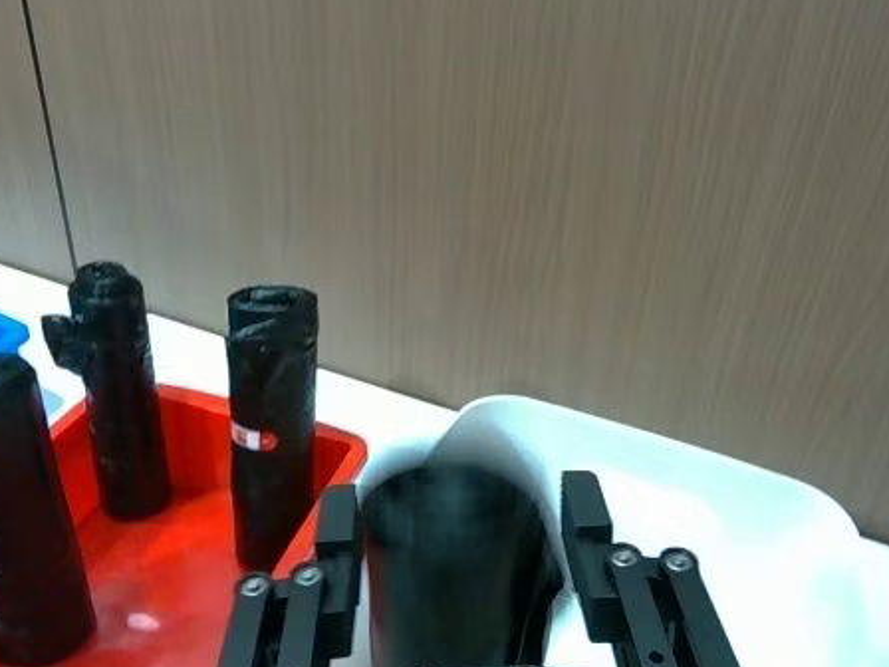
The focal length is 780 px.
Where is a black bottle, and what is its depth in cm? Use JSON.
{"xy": [272, 342], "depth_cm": 39.4}
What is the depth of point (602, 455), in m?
0.416
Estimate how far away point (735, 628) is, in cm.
41.5
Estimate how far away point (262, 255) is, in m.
0.615
